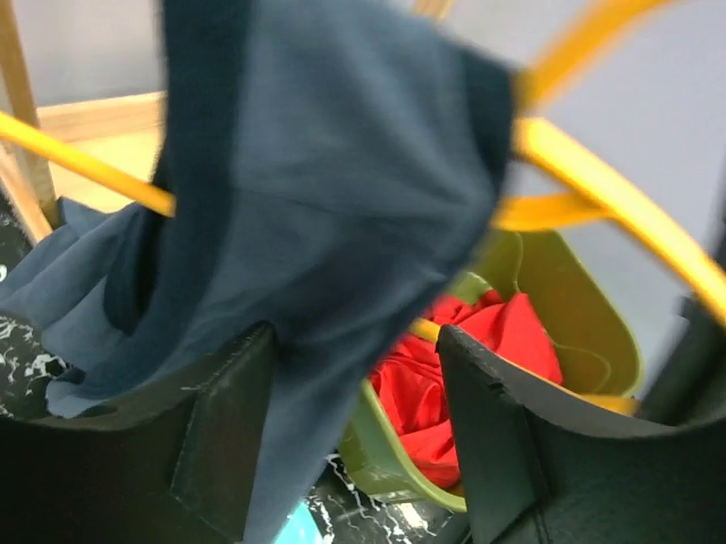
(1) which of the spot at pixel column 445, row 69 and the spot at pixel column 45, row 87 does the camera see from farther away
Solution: spot at pixel column 45, row 87
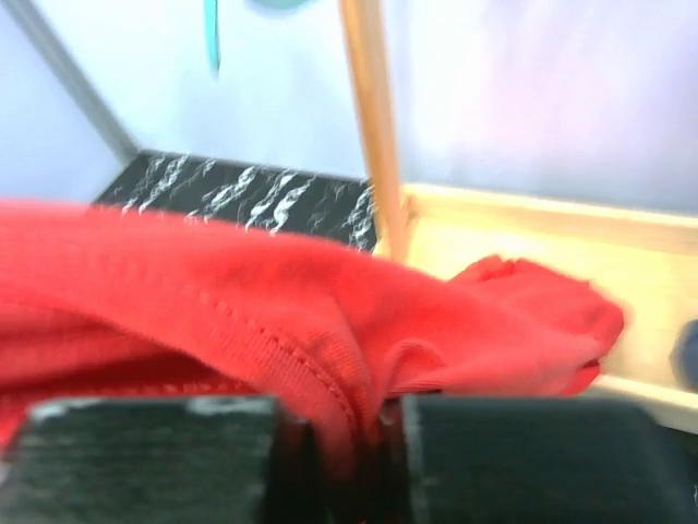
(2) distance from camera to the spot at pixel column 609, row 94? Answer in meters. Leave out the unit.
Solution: 0.46
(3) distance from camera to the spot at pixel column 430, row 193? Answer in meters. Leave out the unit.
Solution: 0.58
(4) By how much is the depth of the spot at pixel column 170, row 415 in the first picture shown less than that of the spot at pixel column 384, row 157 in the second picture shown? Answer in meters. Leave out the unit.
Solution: 0.32
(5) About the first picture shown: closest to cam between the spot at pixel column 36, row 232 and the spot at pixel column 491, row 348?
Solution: spot at pixel column 36, row 232
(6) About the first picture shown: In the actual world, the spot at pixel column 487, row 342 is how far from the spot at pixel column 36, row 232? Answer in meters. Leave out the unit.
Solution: 0.52
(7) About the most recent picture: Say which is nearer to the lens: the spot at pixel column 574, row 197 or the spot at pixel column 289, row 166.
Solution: spot at pixel column 574, row 197
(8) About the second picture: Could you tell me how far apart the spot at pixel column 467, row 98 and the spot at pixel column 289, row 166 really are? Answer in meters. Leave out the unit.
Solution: 0.33
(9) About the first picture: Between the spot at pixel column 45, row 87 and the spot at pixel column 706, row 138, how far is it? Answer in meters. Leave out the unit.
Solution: 0.82
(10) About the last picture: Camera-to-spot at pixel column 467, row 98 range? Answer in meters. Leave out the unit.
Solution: 0.52
